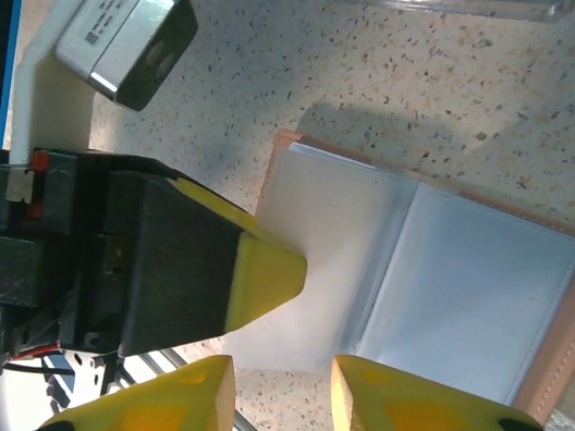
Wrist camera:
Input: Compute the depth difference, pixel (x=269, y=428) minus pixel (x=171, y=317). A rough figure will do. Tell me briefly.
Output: Something like 10 centimeters.
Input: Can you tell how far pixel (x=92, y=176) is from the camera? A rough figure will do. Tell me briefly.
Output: Estimated at 13 centimeters.
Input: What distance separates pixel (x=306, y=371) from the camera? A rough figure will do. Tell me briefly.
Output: Depth: 22 centimeters.
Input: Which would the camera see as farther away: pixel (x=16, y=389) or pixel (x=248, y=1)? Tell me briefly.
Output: Pixel (x=16, y=389) is deeper.
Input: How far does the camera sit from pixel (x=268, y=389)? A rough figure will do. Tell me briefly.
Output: Estimated at 24 centimeters.
